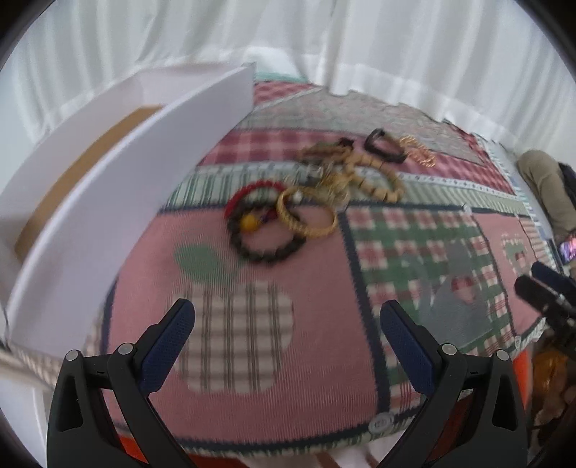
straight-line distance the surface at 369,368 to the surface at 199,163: 30.5 centimetres
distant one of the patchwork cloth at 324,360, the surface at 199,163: the surface at 199,163
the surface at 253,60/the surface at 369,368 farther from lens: the surface at 253,60
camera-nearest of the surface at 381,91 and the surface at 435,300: the surface at 435,300
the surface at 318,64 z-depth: 44.8 centimetres
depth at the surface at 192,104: 20.8 centimetres
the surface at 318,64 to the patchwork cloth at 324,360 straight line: 62.7 centimetres
